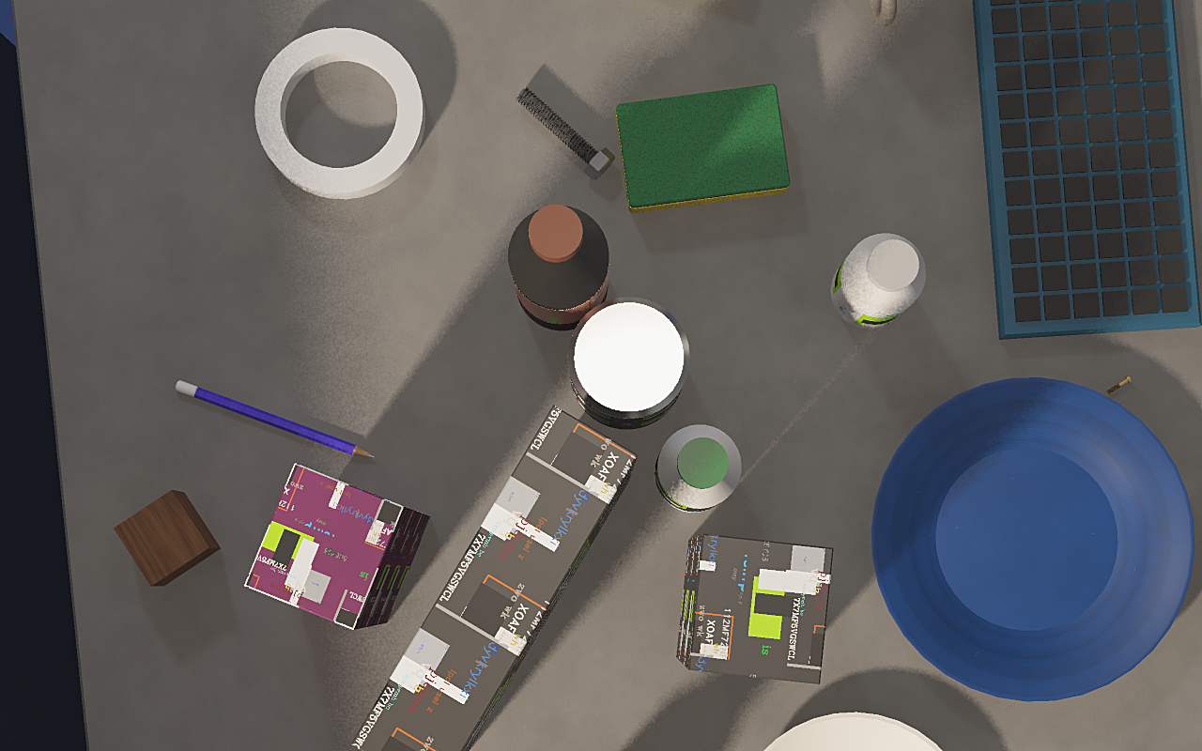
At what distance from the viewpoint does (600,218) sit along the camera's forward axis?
148.6 centimetres

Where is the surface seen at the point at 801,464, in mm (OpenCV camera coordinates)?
(130, 58, 1472)

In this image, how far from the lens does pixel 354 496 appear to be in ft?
4.144

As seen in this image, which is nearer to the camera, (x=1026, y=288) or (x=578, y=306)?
(x=578, y=306)

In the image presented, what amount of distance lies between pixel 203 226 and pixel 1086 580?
618 mm

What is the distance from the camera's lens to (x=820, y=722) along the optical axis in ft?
4.701

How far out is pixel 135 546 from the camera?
4.669 ft

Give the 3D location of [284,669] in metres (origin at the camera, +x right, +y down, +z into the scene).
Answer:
(-0.204, 0.189, 1.460)

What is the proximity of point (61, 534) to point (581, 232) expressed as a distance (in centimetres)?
82.7

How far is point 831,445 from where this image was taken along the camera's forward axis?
1473 mm

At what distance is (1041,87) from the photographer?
4.848 ft

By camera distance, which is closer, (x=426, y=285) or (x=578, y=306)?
(x=578, y=306)

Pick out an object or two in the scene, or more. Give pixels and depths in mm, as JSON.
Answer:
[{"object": "can", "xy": [628, 362], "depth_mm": 1367}, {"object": "block", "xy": [167, 538], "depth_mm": 1424}]

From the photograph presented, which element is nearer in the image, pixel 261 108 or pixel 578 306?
pixel 578 306

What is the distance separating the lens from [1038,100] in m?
1.476

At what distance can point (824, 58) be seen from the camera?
1496mm

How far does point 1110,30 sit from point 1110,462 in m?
0.282

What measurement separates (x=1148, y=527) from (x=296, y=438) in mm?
553
